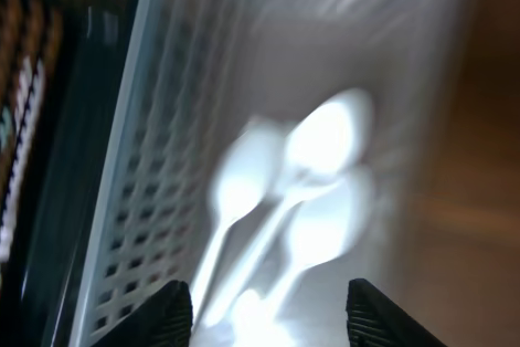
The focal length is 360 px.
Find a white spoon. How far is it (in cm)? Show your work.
Position in the image: (330, 218)
Edges: (293, 216), (332, 259)
Apparent size = sqrt((332 - 293)^2 + (259 - 216)^2) = 58 px
True size: about 3.3 cm
Distance from the camera = focal length * true size / apparent size = 360 * 3.3 / 58 = 20.5 cm
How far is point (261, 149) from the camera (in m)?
0.216
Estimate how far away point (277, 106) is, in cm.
22.4
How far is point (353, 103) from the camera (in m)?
0.198
